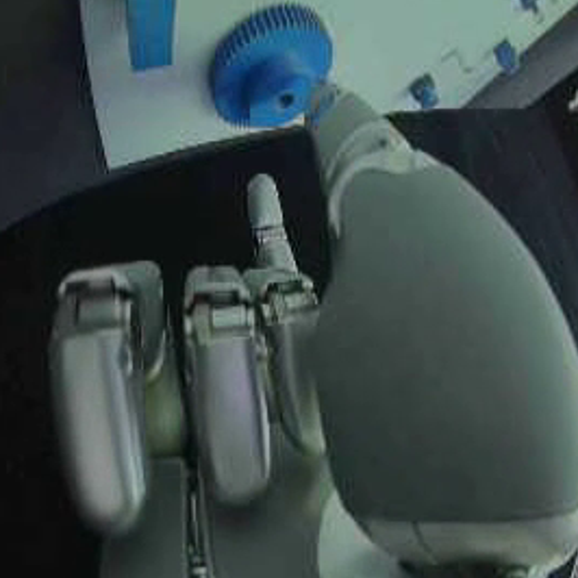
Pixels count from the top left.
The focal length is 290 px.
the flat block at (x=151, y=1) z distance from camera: 0.054 meters
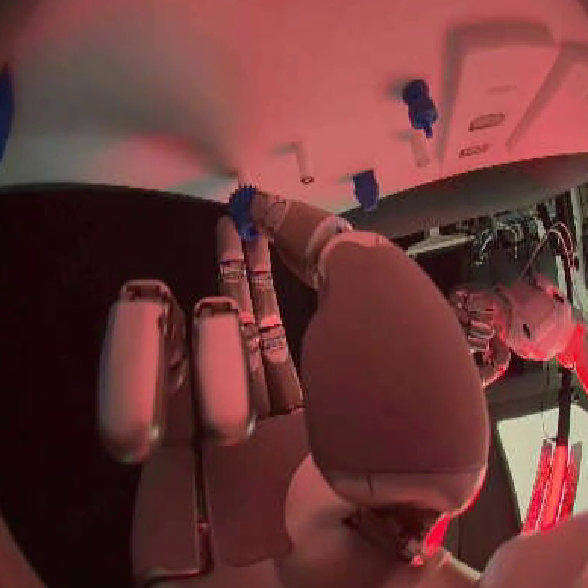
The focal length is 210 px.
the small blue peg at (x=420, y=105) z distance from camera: 0.067 meters
